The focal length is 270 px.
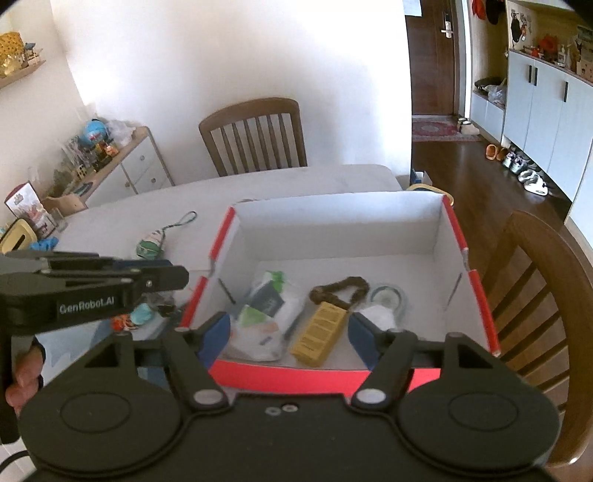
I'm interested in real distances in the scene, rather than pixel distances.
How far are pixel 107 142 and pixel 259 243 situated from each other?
1.194 meters

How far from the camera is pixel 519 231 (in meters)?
0.380

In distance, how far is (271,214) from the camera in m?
0.369

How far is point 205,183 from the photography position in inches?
26.18

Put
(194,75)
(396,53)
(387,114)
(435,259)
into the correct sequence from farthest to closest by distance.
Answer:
(387,114) → (194,75) → (396,53) → (435,259)

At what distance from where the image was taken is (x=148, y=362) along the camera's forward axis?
82 mm

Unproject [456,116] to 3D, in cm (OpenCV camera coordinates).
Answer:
(181.6, -149.5, 235.1)

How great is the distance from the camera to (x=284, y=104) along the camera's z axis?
1.045 metres

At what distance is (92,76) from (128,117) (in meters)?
0.349

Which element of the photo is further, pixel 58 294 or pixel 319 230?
pixel 319 230

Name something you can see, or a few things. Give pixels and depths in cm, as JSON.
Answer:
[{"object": "yellow carton", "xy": [321, 334], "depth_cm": 29.6}]

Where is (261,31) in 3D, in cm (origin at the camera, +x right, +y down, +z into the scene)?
(-11.9, -92.9, 87.7)

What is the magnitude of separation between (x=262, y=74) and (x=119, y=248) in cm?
94.6

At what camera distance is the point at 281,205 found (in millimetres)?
357

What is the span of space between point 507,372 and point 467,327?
20.9 centimetres

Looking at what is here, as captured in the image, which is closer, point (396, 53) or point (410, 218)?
point (410, 218)

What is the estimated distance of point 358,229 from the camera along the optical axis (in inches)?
14.41

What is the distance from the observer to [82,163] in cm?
103.3
